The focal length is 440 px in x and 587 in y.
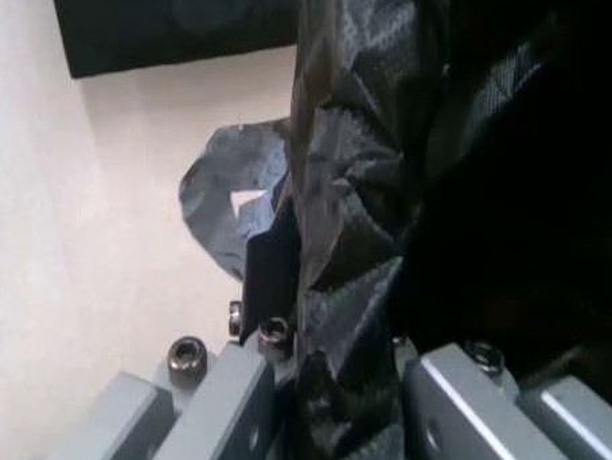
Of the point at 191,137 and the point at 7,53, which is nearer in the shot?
the point at 7,53

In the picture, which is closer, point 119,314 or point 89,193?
point 89,193

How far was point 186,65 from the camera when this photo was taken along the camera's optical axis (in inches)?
16.32

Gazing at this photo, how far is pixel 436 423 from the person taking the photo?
84 mm

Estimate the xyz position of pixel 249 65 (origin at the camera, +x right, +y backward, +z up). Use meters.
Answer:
(-0.058, -0.438, 0.126)

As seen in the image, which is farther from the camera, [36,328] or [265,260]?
[36,328]

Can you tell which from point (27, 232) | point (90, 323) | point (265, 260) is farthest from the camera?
point (90, 323)

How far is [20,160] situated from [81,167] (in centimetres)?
5.3

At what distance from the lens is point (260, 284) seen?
0.122 m

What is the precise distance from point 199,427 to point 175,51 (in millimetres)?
343

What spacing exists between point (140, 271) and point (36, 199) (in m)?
0.119

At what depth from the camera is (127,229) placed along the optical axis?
1.472 ft

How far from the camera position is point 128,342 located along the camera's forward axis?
49.8cm

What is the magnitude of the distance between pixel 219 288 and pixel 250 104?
0.172 metres

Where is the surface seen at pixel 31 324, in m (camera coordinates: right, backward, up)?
(-0.296, -0.443, -0.077)

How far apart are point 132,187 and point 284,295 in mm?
362

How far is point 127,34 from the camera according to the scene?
349 mm

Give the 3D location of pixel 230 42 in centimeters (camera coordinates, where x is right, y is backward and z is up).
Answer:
(-6.8, -38.3, 12.6)

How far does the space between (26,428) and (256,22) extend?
1.433 feet

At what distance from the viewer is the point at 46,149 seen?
0.388 metres

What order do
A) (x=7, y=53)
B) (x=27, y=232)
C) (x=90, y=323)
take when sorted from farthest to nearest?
(x=90, y=323)
(x=27, y=232)
(x=7, y=53)

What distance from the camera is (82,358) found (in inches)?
18.98

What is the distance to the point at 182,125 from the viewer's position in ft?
1.416
